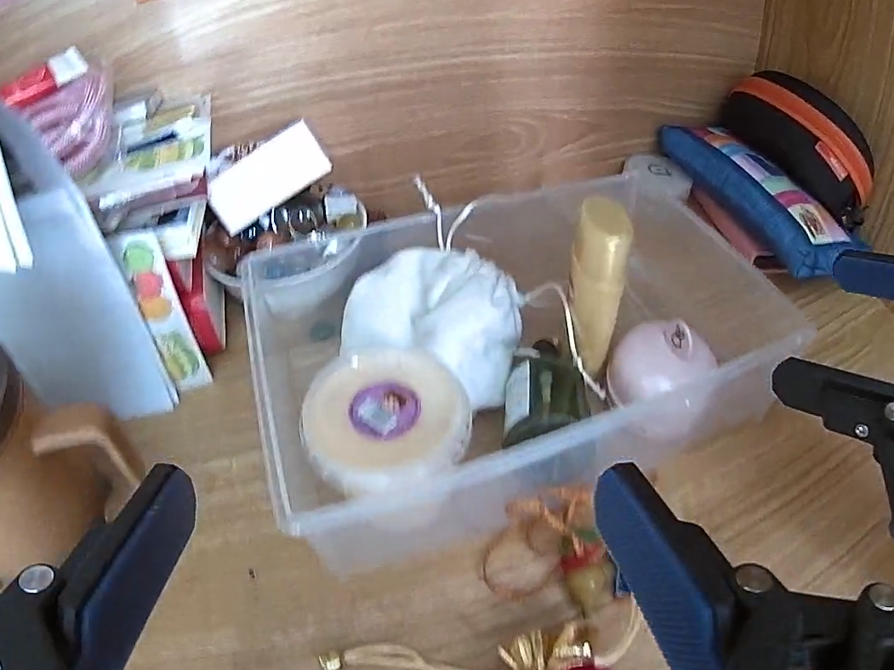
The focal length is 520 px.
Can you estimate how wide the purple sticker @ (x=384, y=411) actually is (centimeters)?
~2.8 centimeters.

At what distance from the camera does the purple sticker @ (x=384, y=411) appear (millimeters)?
~204 millimeters.

